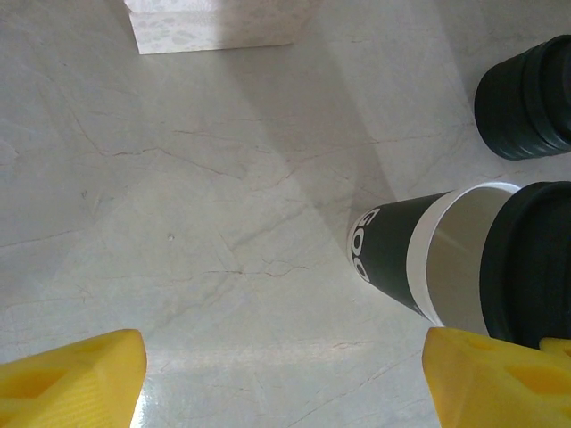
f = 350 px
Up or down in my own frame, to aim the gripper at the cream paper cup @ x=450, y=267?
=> Move down.
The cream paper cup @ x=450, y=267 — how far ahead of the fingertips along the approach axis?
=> Estimated 0.068 metres.
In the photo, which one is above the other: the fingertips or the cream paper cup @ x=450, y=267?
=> The cream paper cup @ x=450, y=267 appears above the fingertips in the photo.
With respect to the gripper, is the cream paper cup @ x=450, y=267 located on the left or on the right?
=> That's right.
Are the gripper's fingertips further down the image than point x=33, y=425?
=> No.
